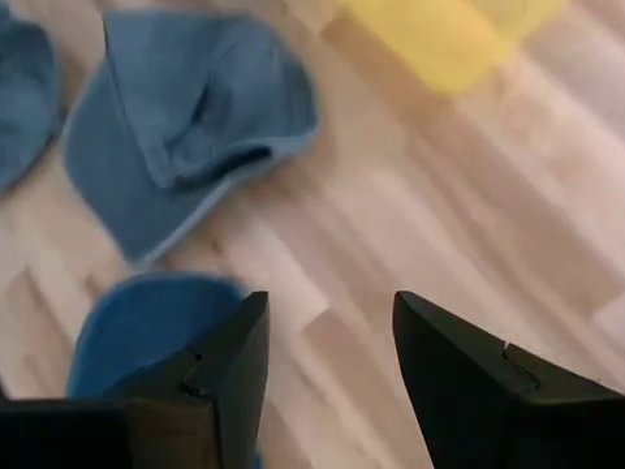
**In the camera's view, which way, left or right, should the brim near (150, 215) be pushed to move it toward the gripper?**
right

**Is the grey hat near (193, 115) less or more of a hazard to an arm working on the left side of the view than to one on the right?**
more

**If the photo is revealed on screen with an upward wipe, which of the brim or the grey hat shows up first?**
the brim

